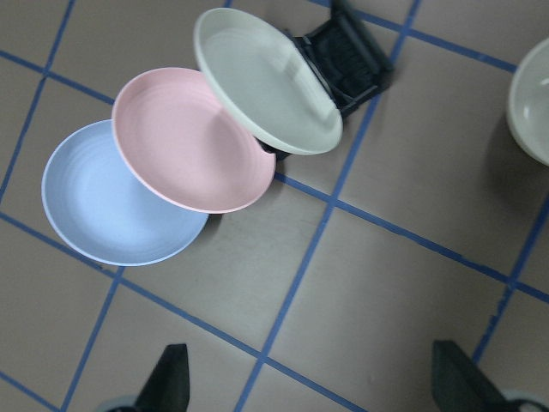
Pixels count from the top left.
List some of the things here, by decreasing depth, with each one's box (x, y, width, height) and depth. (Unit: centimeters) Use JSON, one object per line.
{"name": "light blue plate", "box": [42, 120, 166, 146], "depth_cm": 52.2}
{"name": "pink plate", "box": [112, 68, 163, 145], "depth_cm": 49.0}
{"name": "white bowl", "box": [507, 39, 42, 127], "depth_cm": 47.9}
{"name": "white bowl", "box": [194, 8, 148, 147], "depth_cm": 46.5}

